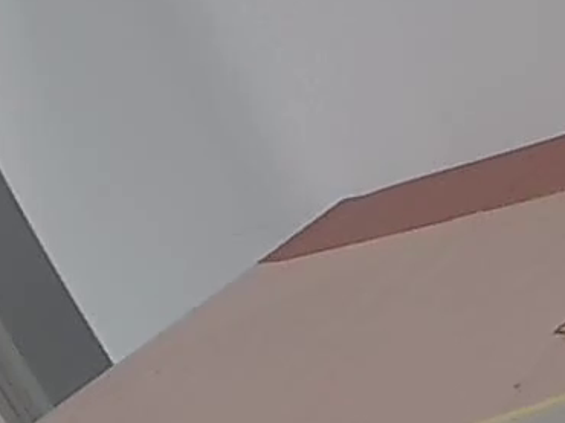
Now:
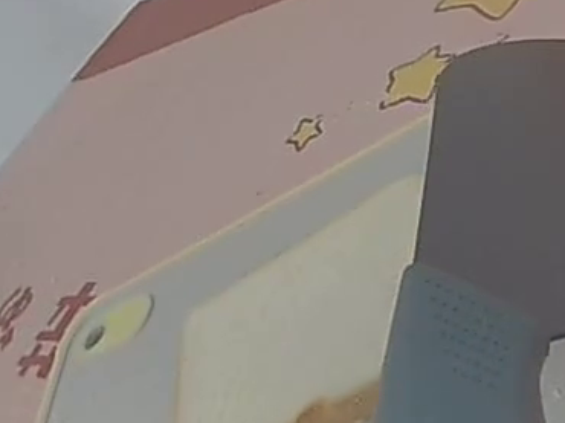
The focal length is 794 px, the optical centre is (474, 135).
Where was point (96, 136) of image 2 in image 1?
[288, 315]
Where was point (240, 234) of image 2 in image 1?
out of view
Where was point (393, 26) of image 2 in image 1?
out of view
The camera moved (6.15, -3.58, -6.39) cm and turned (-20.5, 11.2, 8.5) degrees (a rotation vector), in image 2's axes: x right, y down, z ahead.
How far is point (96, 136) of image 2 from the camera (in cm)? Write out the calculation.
In image 1: (288, 315)
Lens distortion: too large to triangulate
Estimated depth ≈ 52.2 cm
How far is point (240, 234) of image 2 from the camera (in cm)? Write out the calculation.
In image 1: out of view, so can't triangulate
Estimated depth ≈ 31.5 cm
